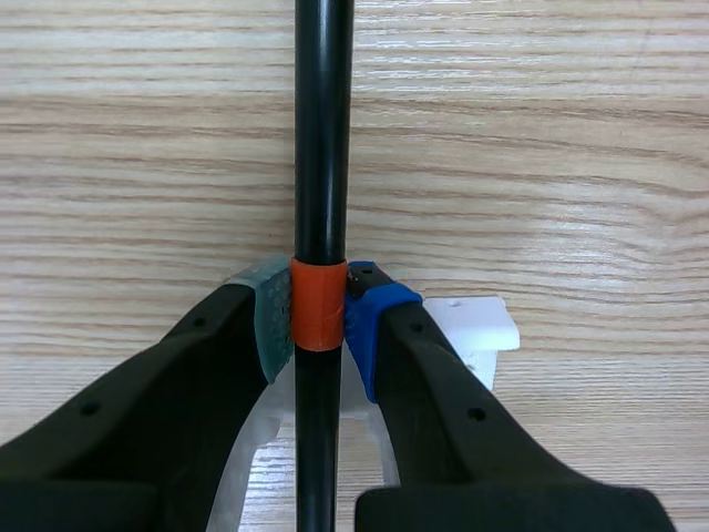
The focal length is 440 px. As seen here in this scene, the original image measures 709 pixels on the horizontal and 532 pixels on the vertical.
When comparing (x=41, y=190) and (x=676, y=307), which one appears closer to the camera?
(x=41, y=190)

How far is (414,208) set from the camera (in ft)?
0.412

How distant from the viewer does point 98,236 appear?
0.418 ft

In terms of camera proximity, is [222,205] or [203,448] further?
[222,205]

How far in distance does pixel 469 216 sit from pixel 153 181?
0.297 ft

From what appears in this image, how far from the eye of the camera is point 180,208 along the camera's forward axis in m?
0.124

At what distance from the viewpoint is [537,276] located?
0.136m

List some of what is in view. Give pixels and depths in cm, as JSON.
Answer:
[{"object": "white holder", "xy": [478, 324], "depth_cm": 12.4}]

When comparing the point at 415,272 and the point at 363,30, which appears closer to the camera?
the point at 363,30

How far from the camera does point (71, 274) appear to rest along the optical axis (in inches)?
5.21

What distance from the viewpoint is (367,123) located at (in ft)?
0.377

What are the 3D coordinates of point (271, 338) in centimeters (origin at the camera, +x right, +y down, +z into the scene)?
(-2.1, 1.7, 10.0)

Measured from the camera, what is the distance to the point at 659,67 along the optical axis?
11.0 centimetres

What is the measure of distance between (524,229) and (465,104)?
0.135ft

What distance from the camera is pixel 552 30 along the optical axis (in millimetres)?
106

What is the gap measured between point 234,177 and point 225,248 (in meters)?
0.022

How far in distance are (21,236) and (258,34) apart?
9.2cm

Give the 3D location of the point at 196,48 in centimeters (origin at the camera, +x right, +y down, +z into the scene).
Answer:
(-4.1, -5.3, 10.6)
